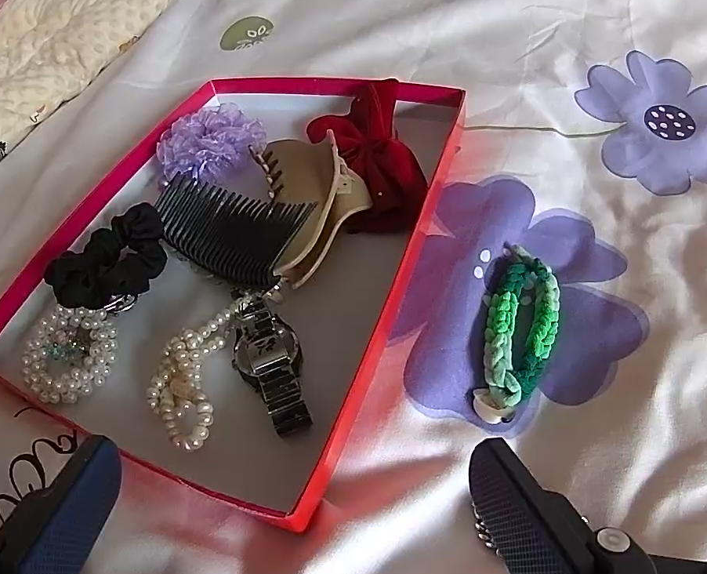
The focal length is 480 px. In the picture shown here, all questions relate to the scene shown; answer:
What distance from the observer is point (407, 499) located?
16.7cm

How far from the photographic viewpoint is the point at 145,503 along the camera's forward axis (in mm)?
158

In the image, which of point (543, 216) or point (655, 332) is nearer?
point (655, 332)

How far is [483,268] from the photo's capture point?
23.6 centimetres

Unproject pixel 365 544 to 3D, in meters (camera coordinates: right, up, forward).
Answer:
(0.007, -0.091, 0.154)

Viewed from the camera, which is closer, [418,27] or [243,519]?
[243,519]

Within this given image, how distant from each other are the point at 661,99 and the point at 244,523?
409 mm

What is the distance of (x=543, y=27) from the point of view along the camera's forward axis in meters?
0.357

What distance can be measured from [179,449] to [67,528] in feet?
0.378

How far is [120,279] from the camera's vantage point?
0.701 ft

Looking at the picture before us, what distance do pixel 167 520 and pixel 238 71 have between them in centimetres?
38.3

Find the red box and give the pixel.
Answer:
(360, 351)

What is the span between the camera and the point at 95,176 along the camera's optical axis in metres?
0.335

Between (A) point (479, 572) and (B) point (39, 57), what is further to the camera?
(B) point (39, 57)

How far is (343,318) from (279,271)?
3.7 centimetres

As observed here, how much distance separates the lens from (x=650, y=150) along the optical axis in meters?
0.297

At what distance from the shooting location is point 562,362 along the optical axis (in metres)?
0.210

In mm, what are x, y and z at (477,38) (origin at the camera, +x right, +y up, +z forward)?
(112, 212, 366)
